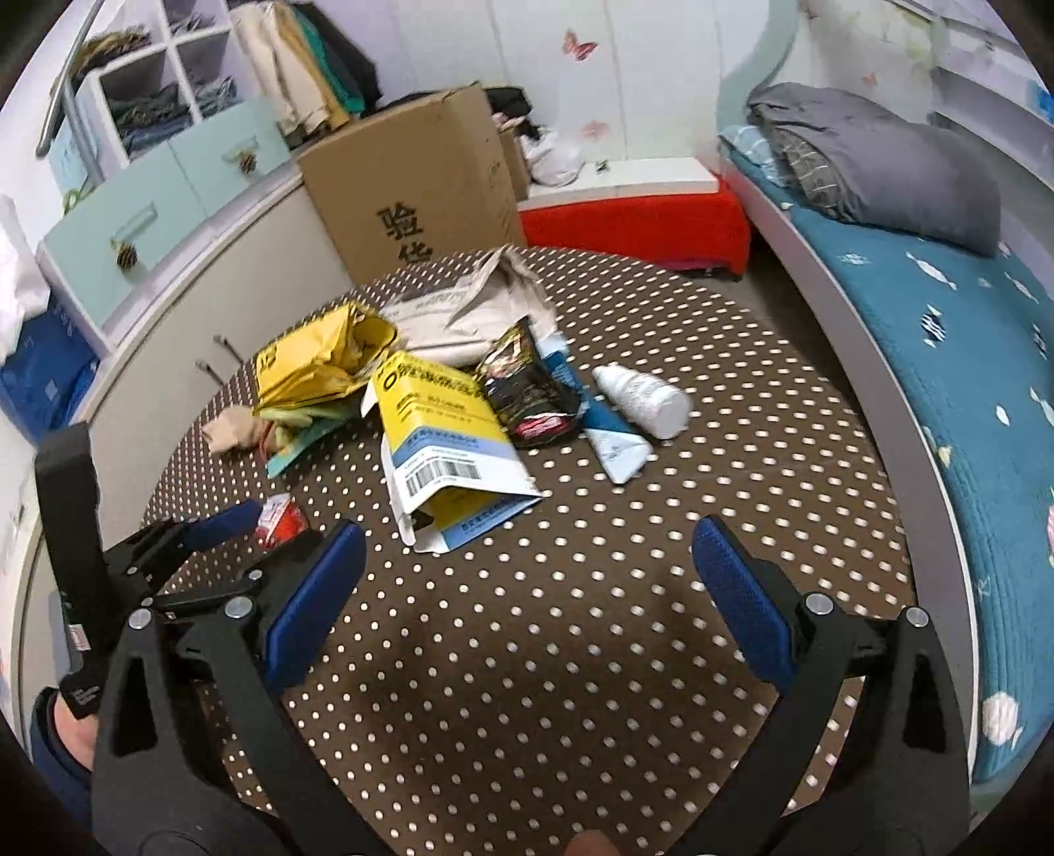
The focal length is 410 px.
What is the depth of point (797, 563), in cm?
13.9
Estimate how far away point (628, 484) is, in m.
0.19
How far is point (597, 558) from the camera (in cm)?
16.7
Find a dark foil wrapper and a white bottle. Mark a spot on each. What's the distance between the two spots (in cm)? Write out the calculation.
Dark foil wrapper: at (527, 389), depth ≈ 21.9 cm
White bottle: at (643, 399), depth ≈ 18.6 cm
Gap in the image plane ≈ 5.5 cm
Depth gap = 21.9 − 18.6 = 3.3 cm
Straight-line distance = √(gap in the image plane² + depth gap²) = √(5.5² + 3.3²) = 6.4 cm
